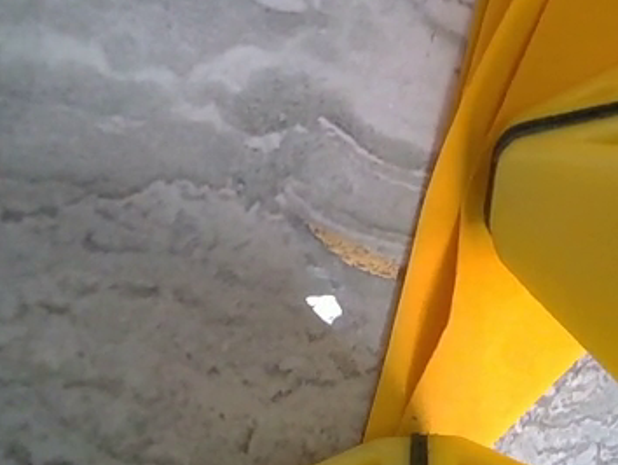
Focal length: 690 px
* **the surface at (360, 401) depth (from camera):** 8.8 centimeters.
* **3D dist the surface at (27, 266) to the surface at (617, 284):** 5.7 centimeters.
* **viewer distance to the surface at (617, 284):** 6.9 centimeters.
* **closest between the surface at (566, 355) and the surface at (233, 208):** The surface at (233, 208).
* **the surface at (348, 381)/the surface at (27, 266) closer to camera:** The surface at (27, 266).
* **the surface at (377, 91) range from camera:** 7.8 centimeters.
